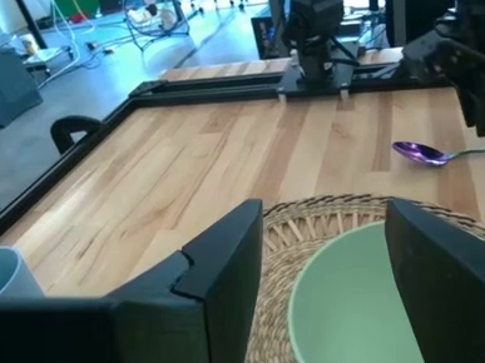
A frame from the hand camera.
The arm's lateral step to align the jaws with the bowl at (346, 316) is 33 millimetres right.
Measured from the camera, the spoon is 515 millimetres away.
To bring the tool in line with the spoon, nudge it right.
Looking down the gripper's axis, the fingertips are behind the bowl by 154 millimetres.
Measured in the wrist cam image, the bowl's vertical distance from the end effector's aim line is 173 millimetres down.
